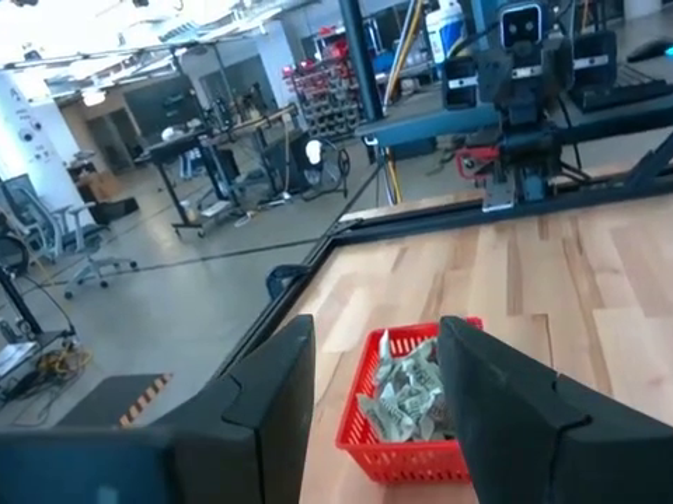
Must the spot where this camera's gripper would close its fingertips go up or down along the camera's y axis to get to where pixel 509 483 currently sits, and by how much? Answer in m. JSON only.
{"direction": "down", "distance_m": 0.017}

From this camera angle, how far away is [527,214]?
598 millimetres

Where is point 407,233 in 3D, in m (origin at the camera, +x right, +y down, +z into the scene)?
(0.107, -0.028, 0.686)

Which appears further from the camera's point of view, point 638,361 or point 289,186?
point 289,186

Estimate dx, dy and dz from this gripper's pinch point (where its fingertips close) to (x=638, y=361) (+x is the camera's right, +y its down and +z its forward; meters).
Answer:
(0.221, 0.064, 0.235)

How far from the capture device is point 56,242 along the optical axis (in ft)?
12.963

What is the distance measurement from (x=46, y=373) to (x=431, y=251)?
9.910 feet

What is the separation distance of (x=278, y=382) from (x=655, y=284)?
0.447m

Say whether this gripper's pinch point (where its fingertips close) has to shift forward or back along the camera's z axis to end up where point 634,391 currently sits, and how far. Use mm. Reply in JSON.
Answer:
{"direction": "forward", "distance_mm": 216}

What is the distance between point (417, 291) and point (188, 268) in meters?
3.206

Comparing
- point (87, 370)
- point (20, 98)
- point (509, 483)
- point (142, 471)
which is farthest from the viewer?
point (20, 98)

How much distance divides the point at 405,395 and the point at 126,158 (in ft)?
16.903

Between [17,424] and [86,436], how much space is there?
121.66 inches

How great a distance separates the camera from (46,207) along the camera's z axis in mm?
4031

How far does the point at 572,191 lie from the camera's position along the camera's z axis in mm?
595

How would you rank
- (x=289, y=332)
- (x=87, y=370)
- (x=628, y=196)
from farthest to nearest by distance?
(x=87, y=370)
(x=628, y=196)
(x=289, y=332)

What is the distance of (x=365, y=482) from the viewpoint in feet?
1.141

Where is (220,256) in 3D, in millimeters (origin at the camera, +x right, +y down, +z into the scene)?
(-875, 38, 3440)

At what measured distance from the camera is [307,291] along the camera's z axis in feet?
2.147

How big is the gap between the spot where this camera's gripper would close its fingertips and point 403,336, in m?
0.317

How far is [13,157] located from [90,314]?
1.734 metres

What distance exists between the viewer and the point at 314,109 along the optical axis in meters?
3.947

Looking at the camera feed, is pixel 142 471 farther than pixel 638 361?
No

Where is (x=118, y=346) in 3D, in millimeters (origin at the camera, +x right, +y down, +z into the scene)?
(-1353, 588, 2799)

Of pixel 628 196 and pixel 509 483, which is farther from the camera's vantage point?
pixel 628 196

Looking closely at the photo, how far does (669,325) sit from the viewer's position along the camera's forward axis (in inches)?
14.26

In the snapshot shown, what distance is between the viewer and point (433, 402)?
13.10 inches
